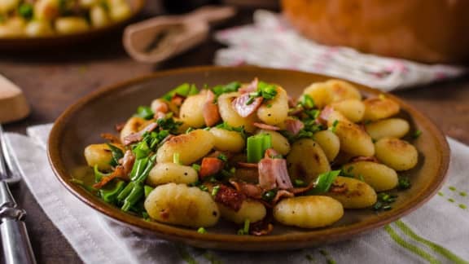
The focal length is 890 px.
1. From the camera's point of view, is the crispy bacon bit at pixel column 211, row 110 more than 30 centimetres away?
Yes
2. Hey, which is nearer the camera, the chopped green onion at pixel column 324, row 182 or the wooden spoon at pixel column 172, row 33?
The chopped green onion
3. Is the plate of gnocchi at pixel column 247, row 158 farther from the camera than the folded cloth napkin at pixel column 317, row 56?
No
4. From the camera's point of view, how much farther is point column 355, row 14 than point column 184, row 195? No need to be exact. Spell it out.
Thirty centimetres
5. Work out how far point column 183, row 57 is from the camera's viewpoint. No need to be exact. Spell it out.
Eighty-four centimetres
